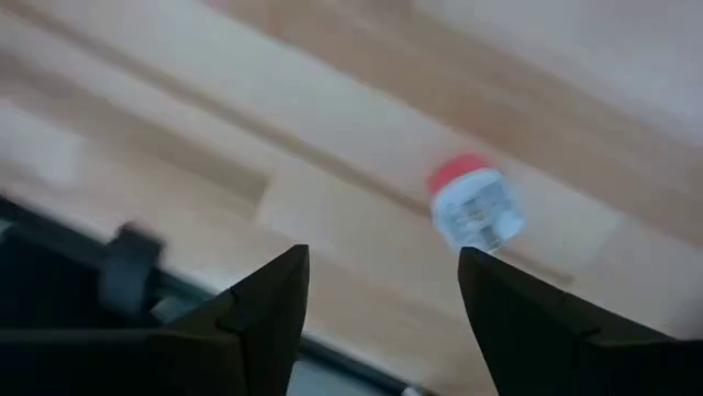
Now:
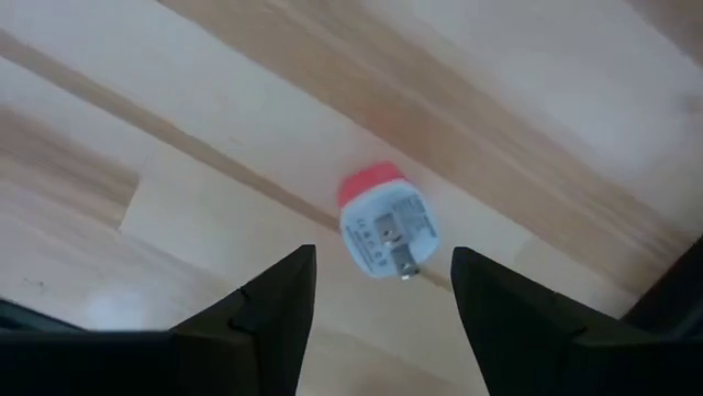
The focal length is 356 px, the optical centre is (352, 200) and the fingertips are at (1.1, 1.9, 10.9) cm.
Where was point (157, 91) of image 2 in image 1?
[281, 112]
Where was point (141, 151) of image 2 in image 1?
[268, 160]
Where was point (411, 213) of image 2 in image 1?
[494, 198]
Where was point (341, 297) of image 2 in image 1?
[433, 274]
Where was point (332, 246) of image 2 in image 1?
[423, 229]
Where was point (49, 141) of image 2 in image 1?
[207, 156]
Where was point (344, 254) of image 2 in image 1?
[435, 235]
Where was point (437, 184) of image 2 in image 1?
[520, 170]
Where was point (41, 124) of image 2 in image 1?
[202, 145]
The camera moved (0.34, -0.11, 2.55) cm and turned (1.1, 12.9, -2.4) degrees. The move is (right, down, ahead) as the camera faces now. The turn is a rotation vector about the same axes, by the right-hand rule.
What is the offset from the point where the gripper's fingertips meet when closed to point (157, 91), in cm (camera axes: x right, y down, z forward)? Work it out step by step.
Match in image 1: (281, 112)
Lens distortion: small
With the camera's turn undone = (281, 112) rotated by (-1.1, -12.9, 2.4) degrees = (197, 108)
Disparity in x = 197 - 157 = 40 px
Pixels from centre = 197 - 352 = -155 px
Depth = (focal length * move right - pixels from centre * move ahead) / disparity = (356 * 0.34 - (-155) * 2.55) / 40 = (121.04 - (-395.25)) / 40 = 516.29 / 40 = 12.9 cm
Right of the camera = (x - centre x) * depth / focal length = (157 - 352) * 12.9 / 356 = -7.1 cm
Down from the camera = (y - centre y) * depth / focal length = (91 - 200) * 12.9 / 356 = -3.9 cm
From the fingertips = (right, down, depth) - fingertips = (-7.1, -3.9, 12.9) - (1.1, 1.9, 10.9) = (-8.2, -5.8, 2.0) cm
Between the fingers? no
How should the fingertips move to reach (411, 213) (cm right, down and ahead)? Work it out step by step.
Match in image 1: (494, 198)
Lens distortion: small
With the camera's turn undone = (494, 198) rotated by (-1.1, -12.9, 2.4) degrees = (407, 209)
Disparity in x = 407 - 411 = -4 px, too small to triangulate
Depth: about 10.9 cm
Right of the camera = (x - centre x) * depth / focal length = (411 - 352) * 10.9 / 356 = 1.8 cm
Down from the camera = (y - centre y) * depth / focal length = (213 - 200) * 10.9 / 356 = 0.4 cm
From the fingertips = (right, down, depth) - fingertips = (1.8, 0.4, 10.9) - (1.1, 1.9, 10.9) = (0.7, -1.5, 0.0) cm
Between the fingers? maybe
